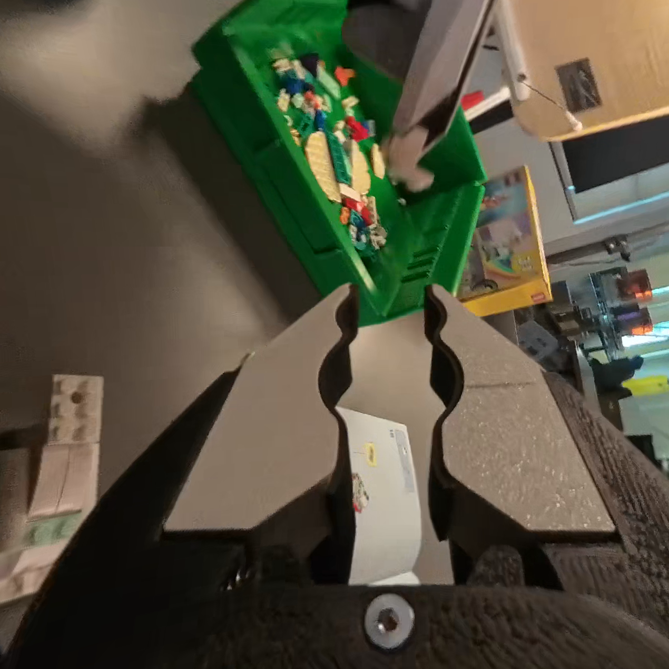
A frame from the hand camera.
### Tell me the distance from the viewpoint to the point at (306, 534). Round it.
7 cm

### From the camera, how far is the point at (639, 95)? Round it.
46 cm

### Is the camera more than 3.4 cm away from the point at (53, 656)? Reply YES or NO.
YES

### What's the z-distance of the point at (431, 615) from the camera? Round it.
5 cm

